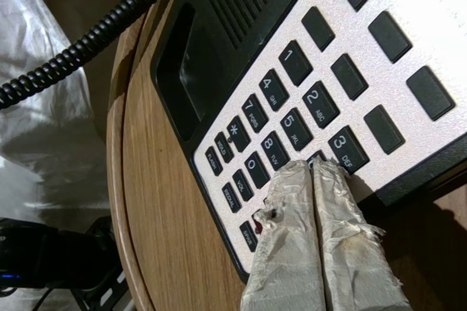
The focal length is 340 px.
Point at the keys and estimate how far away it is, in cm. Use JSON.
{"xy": [295, 126], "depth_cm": 13.5}
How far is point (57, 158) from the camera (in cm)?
48.9
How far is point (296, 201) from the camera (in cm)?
10.1
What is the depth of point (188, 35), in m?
0.198
